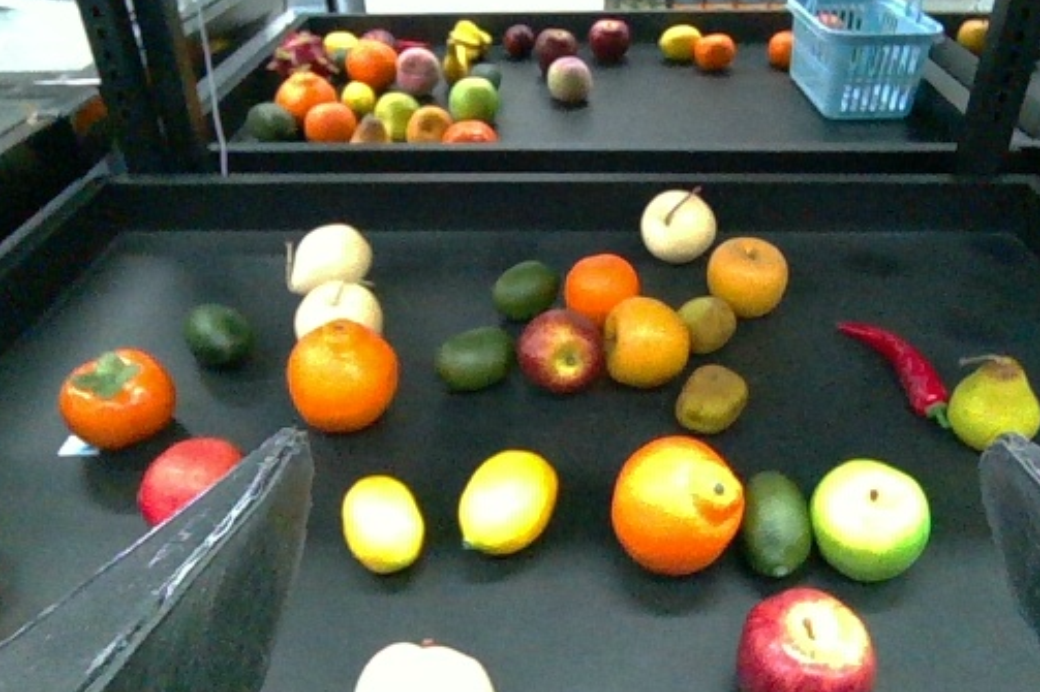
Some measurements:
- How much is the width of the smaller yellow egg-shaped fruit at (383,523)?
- 6.0 centimetres
